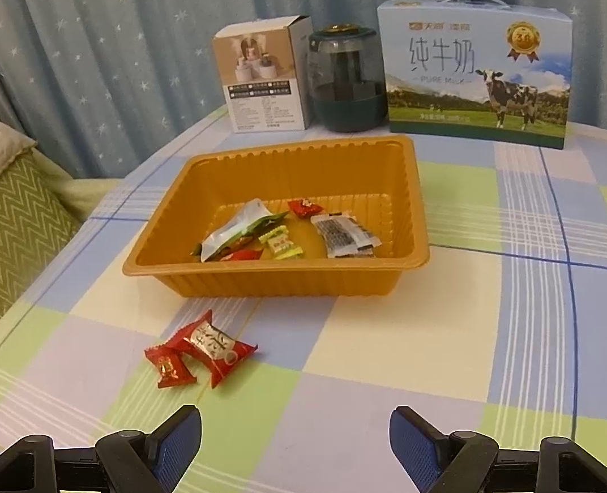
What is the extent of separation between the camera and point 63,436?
0.306 meters

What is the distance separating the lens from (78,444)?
0.298 metres

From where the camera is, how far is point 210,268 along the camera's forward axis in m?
0.347

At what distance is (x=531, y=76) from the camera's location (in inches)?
19.70

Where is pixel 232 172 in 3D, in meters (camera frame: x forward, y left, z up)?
(0.513, 0.086, 0.092)

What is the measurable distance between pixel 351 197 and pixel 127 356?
304 mm

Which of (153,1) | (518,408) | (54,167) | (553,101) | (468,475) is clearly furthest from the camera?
(54,167)

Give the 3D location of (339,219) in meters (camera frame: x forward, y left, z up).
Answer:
(0.434, -0.037, 0.028)

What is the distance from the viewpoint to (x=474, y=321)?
338mm

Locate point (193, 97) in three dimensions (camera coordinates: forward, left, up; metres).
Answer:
(1.006, 0.271, 0.385)

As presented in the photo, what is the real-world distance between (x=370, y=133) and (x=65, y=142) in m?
1.104

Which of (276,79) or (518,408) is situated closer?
(518,408)

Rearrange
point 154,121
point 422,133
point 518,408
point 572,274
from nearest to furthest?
1. point 518,408
2. point 572,274
3. point 422,133
4. point 154,121

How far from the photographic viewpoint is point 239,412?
30.7 cm

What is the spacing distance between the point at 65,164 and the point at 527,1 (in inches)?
55.94

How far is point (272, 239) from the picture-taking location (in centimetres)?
44.5

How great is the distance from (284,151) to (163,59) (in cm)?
66.7

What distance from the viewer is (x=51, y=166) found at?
1.244 meters

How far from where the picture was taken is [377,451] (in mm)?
263

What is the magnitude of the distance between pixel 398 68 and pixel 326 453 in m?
0.522

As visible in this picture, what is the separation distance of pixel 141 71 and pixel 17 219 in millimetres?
533

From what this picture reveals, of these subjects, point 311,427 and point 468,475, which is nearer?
point 468,475
